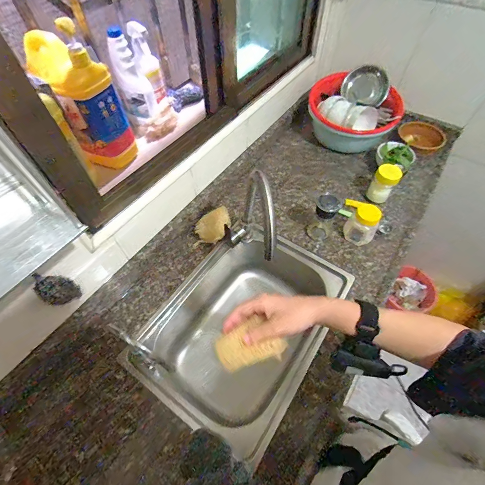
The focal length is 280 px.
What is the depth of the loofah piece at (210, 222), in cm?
74.4
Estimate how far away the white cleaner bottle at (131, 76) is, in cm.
69.7
